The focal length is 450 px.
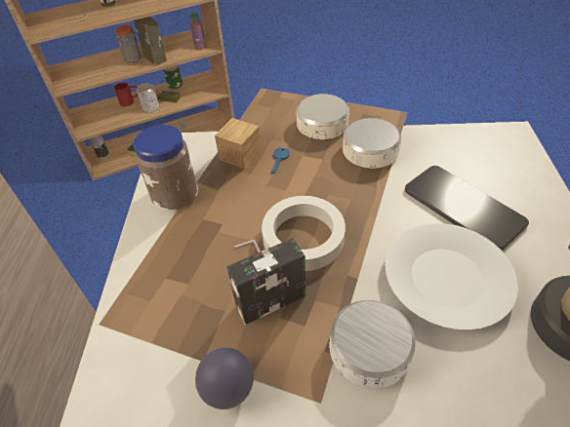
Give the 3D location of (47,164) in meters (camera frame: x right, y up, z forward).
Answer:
(-1.140, 0.236, 2.148)

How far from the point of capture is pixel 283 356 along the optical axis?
1.590 feet

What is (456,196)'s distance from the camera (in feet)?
2.029

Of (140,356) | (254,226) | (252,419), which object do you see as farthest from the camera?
(254,226)

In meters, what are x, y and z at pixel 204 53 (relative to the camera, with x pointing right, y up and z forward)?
(-0.340, 0.678, 1.893)

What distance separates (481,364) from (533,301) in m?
0.101

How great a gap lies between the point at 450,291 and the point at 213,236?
30.1cm

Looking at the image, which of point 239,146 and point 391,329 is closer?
point 391,329

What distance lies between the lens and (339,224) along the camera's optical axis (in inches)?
22.52

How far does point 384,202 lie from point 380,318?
20.3 cm

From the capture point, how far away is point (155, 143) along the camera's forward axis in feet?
1.862

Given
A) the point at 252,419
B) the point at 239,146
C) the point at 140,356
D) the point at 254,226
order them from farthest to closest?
the point at 239,146 > the point at 254,226 > the point at 140,356 > the point at 252,419

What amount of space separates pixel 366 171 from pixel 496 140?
216mm

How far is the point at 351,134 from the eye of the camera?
674mm

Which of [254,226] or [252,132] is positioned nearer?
[254,226]

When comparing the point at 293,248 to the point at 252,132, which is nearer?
the point at 293,248

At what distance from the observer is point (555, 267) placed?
1.792ft

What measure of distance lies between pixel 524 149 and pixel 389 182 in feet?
0.724

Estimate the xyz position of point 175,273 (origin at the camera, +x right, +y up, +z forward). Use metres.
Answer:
(-0.136, -0.075, 0.561)

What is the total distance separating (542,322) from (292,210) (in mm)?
311

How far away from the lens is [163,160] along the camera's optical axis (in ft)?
1.848

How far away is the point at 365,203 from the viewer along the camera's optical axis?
0.627 m

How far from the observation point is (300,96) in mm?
807
